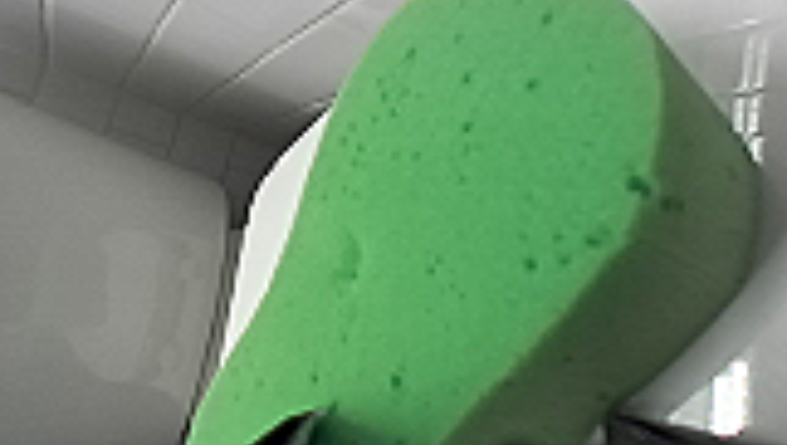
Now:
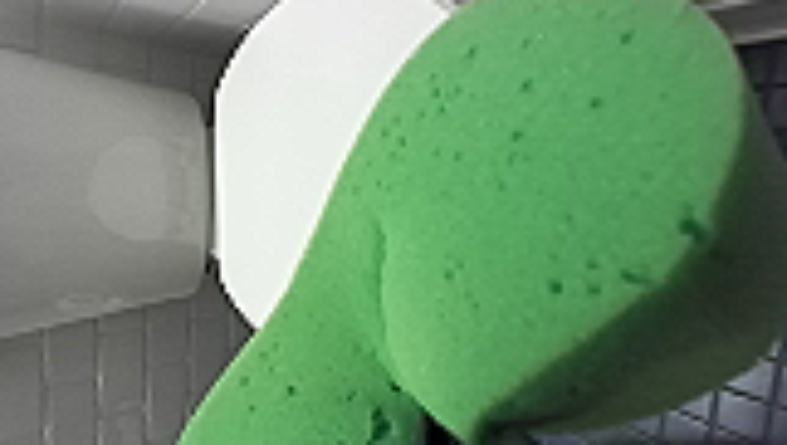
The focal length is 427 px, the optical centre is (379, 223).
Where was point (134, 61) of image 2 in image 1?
[156, 130]
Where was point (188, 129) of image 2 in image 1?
[203, 229]
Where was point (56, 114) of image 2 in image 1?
[10, 184]
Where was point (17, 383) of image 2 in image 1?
out of view
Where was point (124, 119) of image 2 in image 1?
[114, 204]
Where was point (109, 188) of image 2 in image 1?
[60, 305]
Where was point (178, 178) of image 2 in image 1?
[172, 299]
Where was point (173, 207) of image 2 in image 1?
[153, 343]
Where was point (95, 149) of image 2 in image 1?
[55, 242]
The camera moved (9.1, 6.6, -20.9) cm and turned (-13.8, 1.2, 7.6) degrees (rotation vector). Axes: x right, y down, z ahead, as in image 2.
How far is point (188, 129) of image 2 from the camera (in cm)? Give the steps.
Match in image 1: (203, 229)
Lens distortion: small
Corrected for the turn = (203, 229) rotated by (13.8, -1.2, -7.6) degrees = (184, 149)
Disparity in y = 149 - 129 = 20 px
Pixels from centre = 149 - 223 = -74 px
Depth = (focal length * move down - pixels from centre * move ahead) / disparity = (427 * 6.6 - (-74) * (-20.9)) / 20 = (2818.2 - 1546.6) / 20 = 1271.6 / 20 = 63.6 cm
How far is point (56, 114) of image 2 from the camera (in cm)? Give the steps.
Match in image 1: (10, 184)
Lens distortion: small
Corrected for the turn = (10, 184) rotated by (13.8, -1.2, -7.6) degrees = (-30, 129)
Disparity in x = -30 - 56 = -86 px
Pixels from centre = -30 - 379 = -409 px
Depth = (focal length * move right - pixels from centre * move ahead) / disparity = (427 * 9.1 - (-409) * (-20.9)) / (-86) = (3885.7 - 8548.1) / (-86) = -4662.4 / (-86) = 54.2 cm
